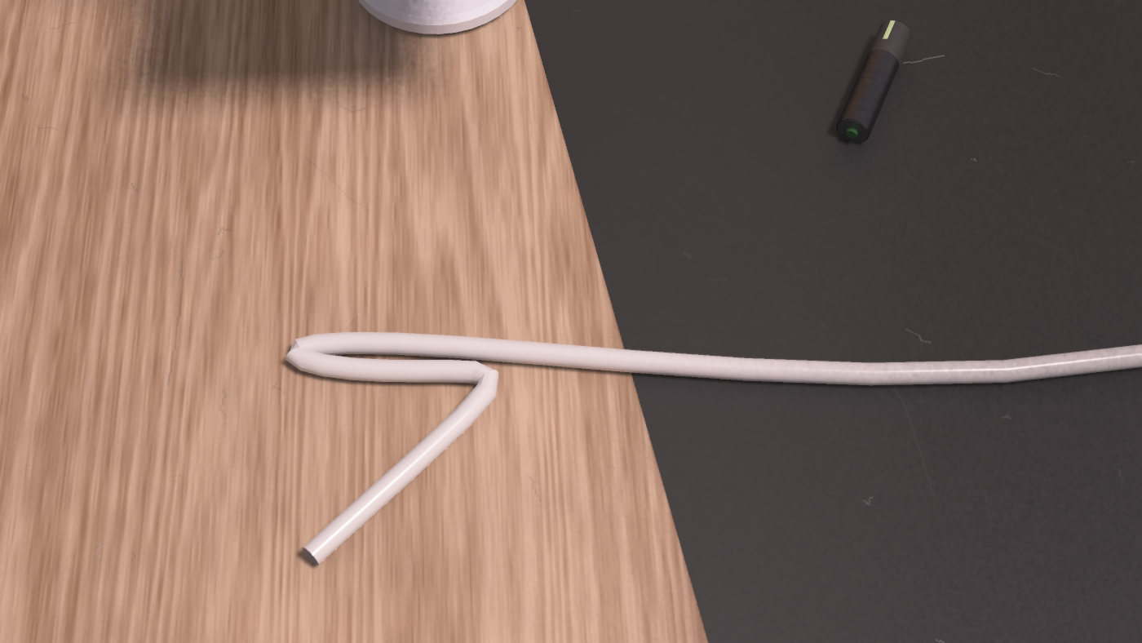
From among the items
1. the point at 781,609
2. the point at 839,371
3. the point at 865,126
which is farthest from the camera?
the point at 865,126

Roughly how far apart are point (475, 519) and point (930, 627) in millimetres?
121

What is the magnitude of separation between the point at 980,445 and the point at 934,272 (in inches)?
2.26

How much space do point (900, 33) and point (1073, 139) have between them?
62 mm

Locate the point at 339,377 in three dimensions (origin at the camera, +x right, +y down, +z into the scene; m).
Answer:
(-0.064, 0.016, 0.461)

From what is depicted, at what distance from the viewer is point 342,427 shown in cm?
45.7

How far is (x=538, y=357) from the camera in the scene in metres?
0.462

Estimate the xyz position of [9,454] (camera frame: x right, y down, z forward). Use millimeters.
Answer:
(-153, 36, 453)

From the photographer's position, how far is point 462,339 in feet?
1.522

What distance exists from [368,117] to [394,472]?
0.130 metres

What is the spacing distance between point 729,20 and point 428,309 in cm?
14.4

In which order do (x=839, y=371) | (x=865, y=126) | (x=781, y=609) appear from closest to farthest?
1. (x=781, y=609)
2. (x=839, y=371)
3. (x=865, y=126)

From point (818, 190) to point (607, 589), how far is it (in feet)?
0.473

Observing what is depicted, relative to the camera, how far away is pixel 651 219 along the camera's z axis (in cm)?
49.3

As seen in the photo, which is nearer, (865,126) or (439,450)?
(439,450)

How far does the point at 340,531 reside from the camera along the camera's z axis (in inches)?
17.02

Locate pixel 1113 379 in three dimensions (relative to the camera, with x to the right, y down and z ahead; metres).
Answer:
(0.151, 0.016, 0.461)

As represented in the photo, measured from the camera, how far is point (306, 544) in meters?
0.431

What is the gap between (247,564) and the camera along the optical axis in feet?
1.425

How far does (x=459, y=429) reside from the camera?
45.0 centimetres

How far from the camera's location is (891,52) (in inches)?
20.26

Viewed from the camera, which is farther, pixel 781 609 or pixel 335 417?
pixel 335 417
